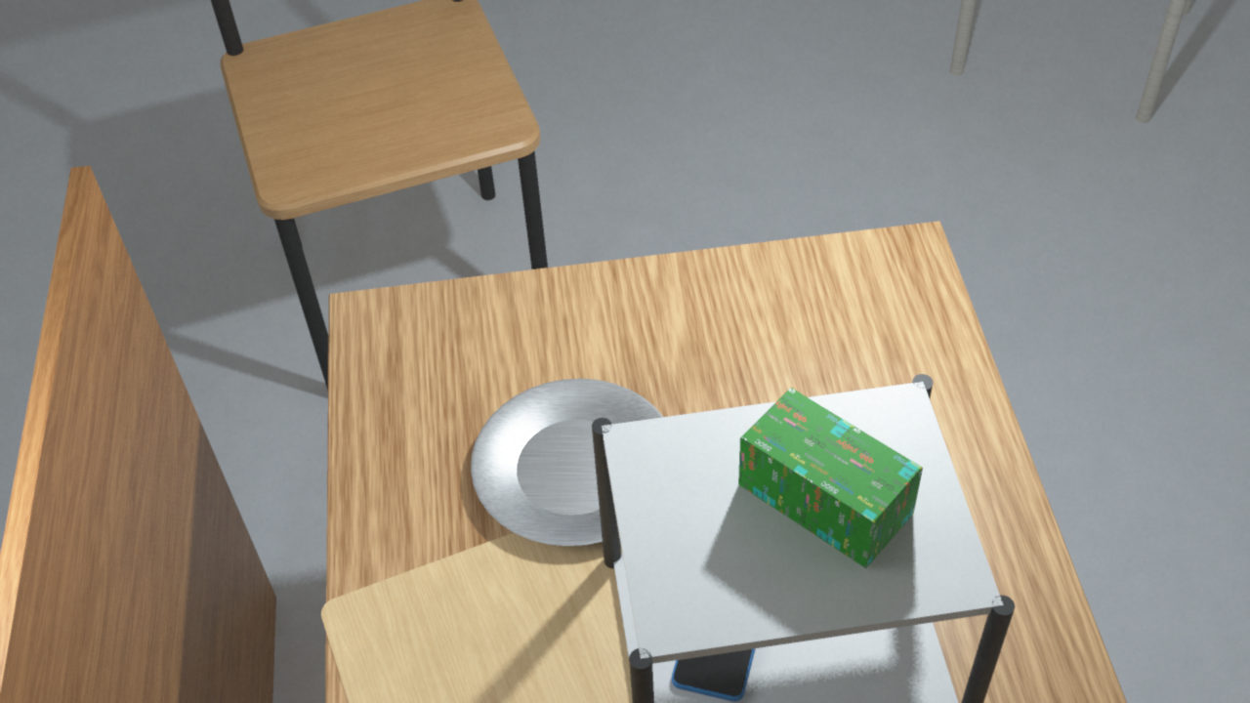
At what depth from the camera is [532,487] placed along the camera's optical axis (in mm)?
1509

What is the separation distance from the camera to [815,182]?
2.765 meters

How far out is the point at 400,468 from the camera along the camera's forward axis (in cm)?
153.8

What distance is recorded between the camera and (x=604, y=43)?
3069mm

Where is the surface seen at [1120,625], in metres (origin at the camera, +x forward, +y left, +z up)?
(2.124, -0.734, -0.405)

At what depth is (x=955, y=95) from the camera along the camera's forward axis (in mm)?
2915

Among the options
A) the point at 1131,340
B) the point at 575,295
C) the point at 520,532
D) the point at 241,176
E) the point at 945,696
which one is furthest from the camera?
the point at 241,176

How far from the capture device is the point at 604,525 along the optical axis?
1390 mm

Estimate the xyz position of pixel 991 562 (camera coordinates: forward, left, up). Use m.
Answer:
(1.434, -0.367, -0.211)

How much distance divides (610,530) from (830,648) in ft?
0.780

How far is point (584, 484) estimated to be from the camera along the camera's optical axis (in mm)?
1509

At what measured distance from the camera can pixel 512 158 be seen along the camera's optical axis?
86.19 inches

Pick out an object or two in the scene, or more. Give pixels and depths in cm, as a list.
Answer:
- plate (550, 458): 153.3 cm

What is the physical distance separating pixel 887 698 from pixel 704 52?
1957mm

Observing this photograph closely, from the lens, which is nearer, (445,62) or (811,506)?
(811,506)

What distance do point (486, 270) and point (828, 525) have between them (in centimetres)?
156.0

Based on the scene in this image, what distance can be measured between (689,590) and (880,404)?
0.842 feet

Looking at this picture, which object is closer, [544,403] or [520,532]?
[520,532]
